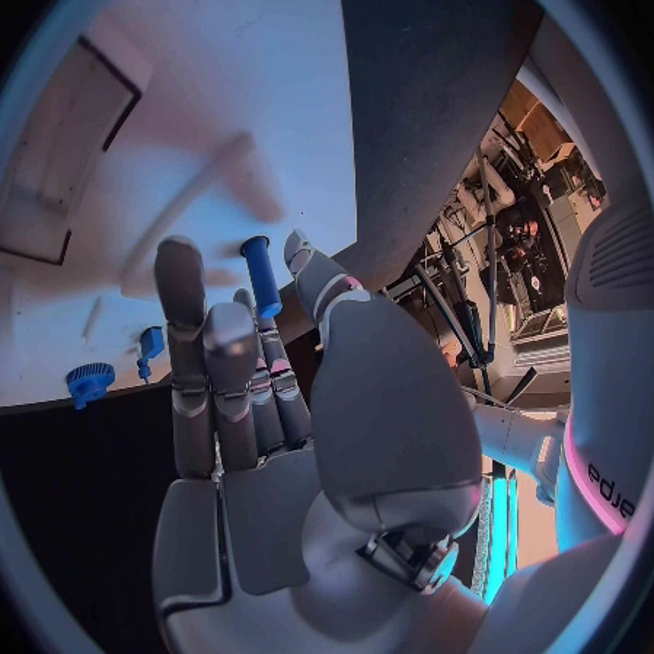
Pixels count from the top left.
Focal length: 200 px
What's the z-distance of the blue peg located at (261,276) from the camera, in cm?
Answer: 11.8 cm
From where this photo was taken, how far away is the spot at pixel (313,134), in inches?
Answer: 3.3 in
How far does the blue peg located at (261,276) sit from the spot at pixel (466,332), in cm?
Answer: 69.4 cm
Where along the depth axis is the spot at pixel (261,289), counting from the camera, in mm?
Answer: 117 mm
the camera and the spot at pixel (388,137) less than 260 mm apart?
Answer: Yes
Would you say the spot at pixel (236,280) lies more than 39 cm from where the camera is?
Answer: No
